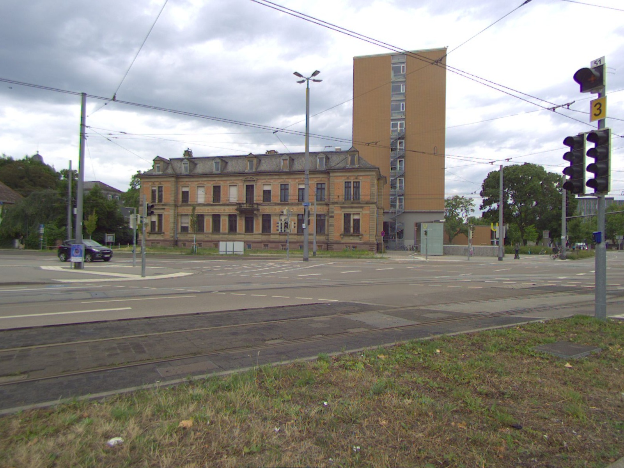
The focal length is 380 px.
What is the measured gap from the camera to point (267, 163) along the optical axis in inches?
2188

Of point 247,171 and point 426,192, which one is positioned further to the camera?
point 426,192

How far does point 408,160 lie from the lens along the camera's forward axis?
77046 mm

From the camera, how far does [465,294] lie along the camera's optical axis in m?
11.2

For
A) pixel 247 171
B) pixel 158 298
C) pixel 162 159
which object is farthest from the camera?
pixel 162 159

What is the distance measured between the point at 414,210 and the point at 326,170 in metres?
30.7

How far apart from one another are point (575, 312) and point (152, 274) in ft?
49.1

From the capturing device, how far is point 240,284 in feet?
42.5

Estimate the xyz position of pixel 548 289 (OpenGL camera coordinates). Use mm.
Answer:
(7944, -1781, -13302)

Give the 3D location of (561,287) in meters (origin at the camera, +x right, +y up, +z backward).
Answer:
(8.63, -1.79, -13.74)

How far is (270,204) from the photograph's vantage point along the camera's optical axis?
54381 mm

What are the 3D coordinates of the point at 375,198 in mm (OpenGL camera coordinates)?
(9302, 5044, -57455)

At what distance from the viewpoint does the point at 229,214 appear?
2279 inches

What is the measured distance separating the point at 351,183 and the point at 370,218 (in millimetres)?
5160

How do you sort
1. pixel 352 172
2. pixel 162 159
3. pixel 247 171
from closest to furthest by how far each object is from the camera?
pixel 352 172, pixel 247 171, pixel 162 159

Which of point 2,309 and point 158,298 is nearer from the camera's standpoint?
point 2,309

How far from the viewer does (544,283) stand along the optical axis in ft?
48.0

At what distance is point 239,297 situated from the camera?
9.83m

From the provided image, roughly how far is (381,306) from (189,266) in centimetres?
1536

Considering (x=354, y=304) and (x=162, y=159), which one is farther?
(x=162, y=159)

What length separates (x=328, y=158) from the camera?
54.3 metres

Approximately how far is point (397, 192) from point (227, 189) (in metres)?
36.5

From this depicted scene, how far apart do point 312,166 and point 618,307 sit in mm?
45257
